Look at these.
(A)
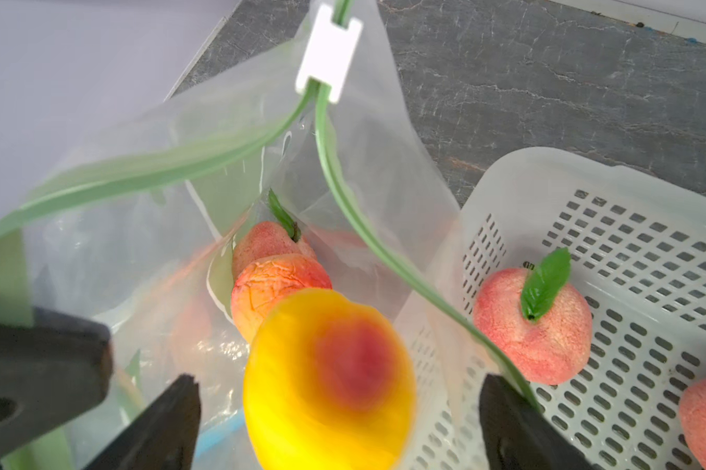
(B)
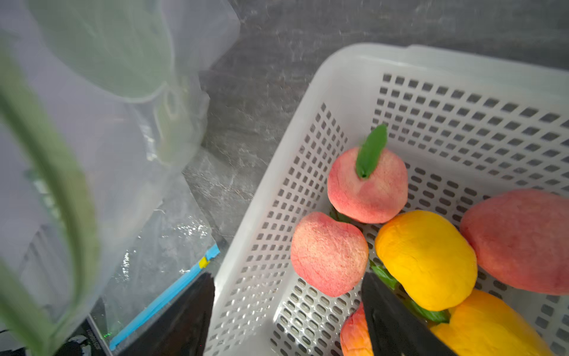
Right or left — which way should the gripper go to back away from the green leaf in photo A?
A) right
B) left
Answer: B
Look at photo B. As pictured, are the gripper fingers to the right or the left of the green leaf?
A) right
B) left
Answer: B
